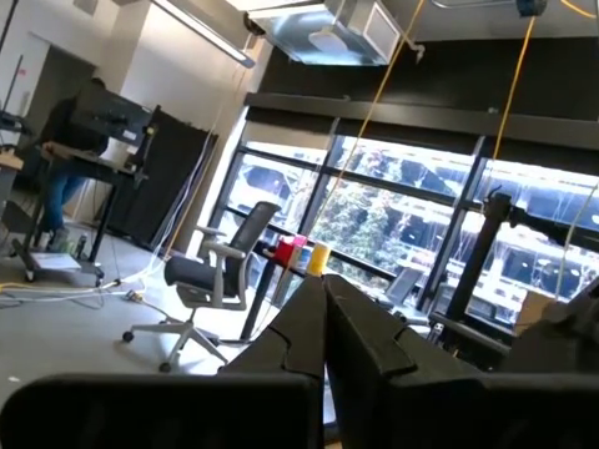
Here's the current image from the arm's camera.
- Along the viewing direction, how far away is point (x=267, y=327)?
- roughly 2.9 inches
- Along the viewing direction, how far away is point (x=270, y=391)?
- roughly 1.4 inches
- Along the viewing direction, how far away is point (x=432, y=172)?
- roughly 142.8 inches
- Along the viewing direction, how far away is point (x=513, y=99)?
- roughly 126.8 inches
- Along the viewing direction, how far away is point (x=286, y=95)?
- roughly 181.1 inches
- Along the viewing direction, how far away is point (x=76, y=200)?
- roughly 140.2 inches
